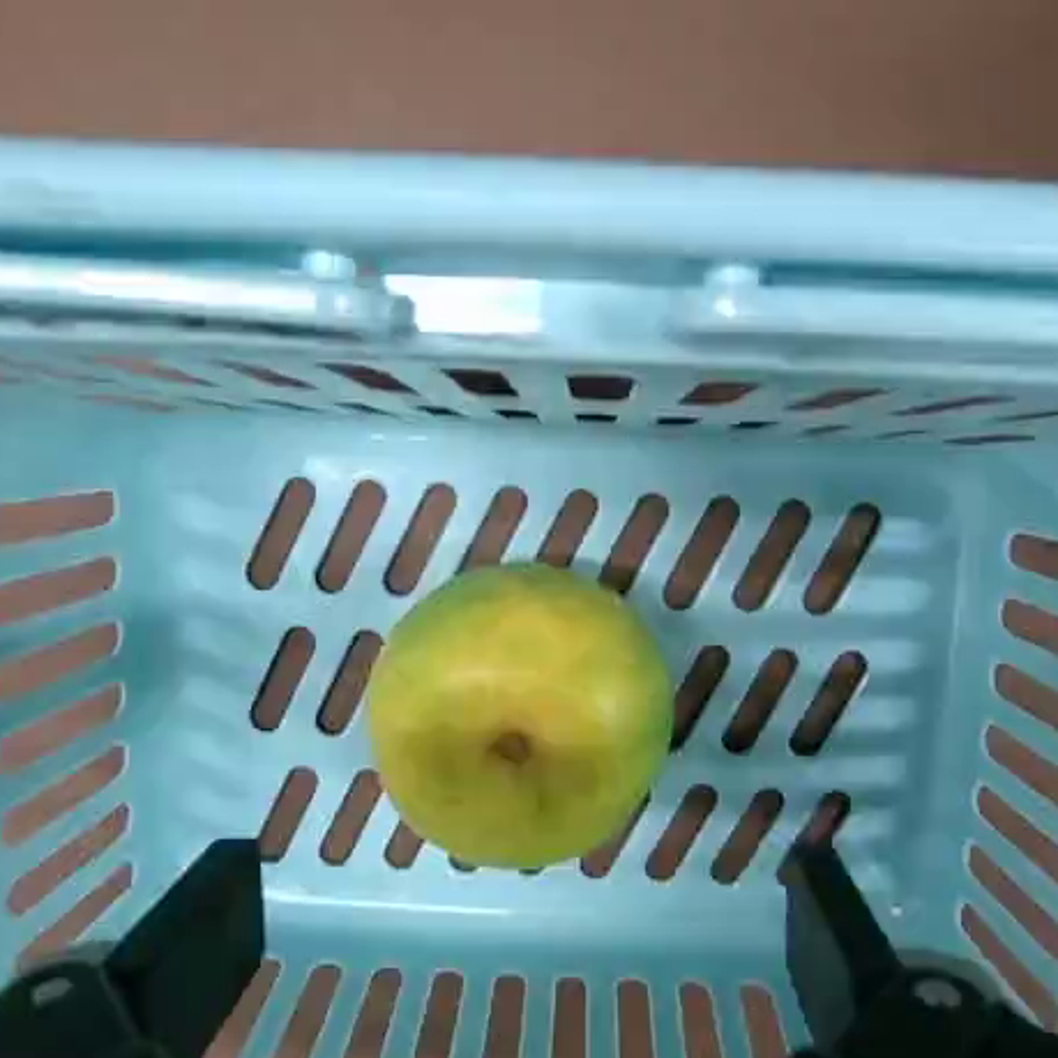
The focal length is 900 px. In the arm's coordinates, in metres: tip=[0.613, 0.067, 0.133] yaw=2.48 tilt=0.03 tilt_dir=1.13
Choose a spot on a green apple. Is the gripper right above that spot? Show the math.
Green apple: pixel (524, 713)
Spot straight below the gripper: (546, 735)
Error right in the picture ≈ -0.006 m
Error up in the picture ≈ 0.006 m
Picture right, in the arm's axes = (cos(yaw), sin(yaw)) = (cos(2.48), sin(2.48)) = (-0.789, 0.614)
Picture up, in the arm's axes = (-sin(yaw), cos(yaw)) = (-0.614, -0.789)
Move = error right × picture right + error up × picture up = -0.006 × (-0.789, 0.614) + 0.006 × (-0.614, -0.789) = (0.001, -0.008) m
New position = tip + move = (0.613, 0.067) + (0.001, -0.008) = (0.614, 0.059) m
Length of the move = √(0.001² + (-0.008)²) = 0.008 m
Lined up (within 0.02 m)? 0.008 < 0.02, so yes
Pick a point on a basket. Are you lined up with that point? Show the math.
Basket: pixel (759, 194)
Spot straight below the gripper: (546, 735)
Error right in the picture ≈ 0.028 m
Error up in the picture ≈ 0.098 m
Picture right, in the arm's axes = (cos(yaw), sin(yaw)) = (cos(2.48), sin(2.48)) = (-0.789, 0.614)
Picture up, in the arm's axes = (-sin(yaw), cos(yaw)) = (-0.614, -0.789)
Move = error right × picture right + error up × picture up = 0.028 × (-0.789, 0.614) + 0.098 × (-0.614, -0.789) = (-0.082, -0.060) m
New position = tip + move = (0.613, 0.067) + (-0.082, -0.060) = (0.531, 0.007) m
Length of the move = √((-0.082)² + (-0.060)²) = 0.102 m
Lined up (within 0.02 m)? 0.102 ≥ 0.02, so no
